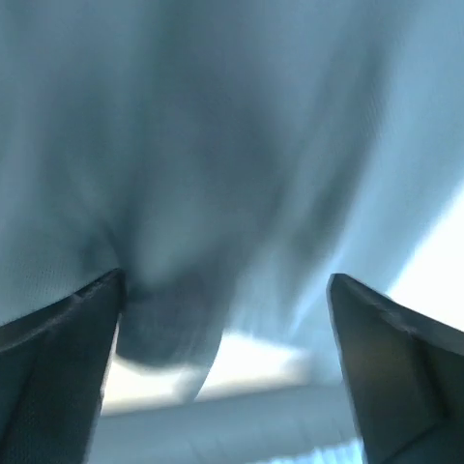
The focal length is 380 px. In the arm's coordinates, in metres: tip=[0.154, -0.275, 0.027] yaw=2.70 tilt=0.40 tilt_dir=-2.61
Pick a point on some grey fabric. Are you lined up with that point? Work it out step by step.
Grey fabric: pixel (231, 152)
Going straight down, the gripper lands at: (219, 254)
Offset right in the image: about 0.005 m
Offset up in the image: about 0.046 m
Image right, in the arm's axes = (cos(yaw), sin(yaw)) = (cos(2.70), sin(2.70)) = (-0.904, 0.427)
Image up, in the arm's axes = (-sin(yaw), cos(yaw)) = (-0.427, -0.904)
Move = offset right * image right + offset up * image up = 0.005 * (-0.904, 0.427) + 0.046 * (-0.427, -0.904) = (-0.024, -0.039) m
Goal = tip + move = (0.154, -0.275) + (-0.024, -0.039) = (0.130, -0.314) m
Length of the move = sqrt((-0.024)^2 + (-0.039)^2) = 0.046 m
Lined up (within 0.02 m)? 0.046 >= 0.02, so no
